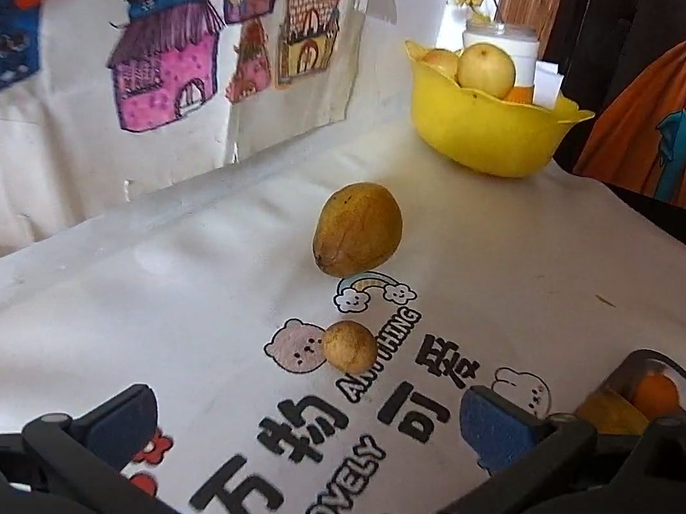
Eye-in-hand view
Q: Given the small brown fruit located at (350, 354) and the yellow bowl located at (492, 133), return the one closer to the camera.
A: The nearer one is the small brown fruit.
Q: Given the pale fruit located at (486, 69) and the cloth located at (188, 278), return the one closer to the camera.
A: The nearer one is the cloth.
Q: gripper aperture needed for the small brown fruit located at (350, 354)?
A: It measures about 3.0 cm.
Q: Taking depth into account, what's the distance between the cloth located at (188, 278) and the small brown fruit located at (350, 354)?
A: It's about 11.0 cm.
